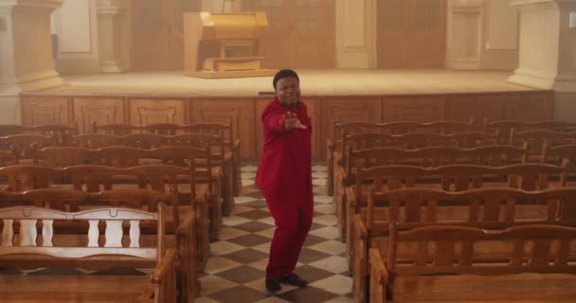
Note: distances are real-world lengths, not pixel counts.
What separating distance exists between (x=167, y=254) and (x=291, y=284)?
1.52m

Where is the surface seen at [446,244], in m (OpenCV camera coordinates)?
(0.66, 0.39, 2.97)

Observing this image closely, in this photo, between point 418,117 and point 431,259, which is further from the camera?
point 418,117

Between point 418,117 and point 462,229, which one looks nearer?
point 462,229

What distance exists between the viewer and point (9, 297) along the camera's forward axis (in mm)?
3221

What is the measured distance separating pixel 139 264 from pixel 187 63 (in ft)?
29.1

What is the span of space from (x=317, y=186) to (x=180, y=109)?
2.21m

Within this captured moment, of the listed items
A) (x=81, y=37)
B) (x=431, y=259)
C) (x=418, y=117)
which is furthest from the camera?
(x=81, y=37)

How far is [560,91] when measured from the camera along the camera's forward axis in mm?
8703

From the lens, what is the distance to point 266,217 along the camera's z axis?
6.30 metres

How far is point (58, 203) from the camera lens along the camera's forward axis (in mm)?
3820

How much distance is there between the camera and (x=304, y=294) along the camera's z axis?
174 inches

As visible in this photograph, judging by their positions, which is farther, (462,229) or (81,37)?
(81,37)

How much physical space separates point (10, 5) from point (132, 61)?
18.2 ft

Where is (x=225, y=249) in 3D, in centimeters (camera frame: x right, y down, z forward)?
(-47, 73, 536)

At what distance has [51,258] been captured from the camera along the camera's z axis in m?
3.32

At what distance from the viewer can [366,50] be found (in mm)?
13906

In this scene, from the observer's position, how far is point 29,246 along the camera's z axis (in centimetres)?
319

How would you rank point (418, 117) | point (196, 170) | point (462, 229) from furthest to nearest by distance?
point (418, 117), point (196, 170), point (462, 229)

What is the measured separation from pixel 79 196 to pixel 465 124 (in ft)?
12.1

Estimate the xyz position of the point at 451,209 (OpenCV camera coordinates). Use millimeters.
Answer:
(1065, 380, 4672)

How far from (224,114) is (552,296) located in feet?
19.7

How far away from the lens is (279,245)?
170 inches
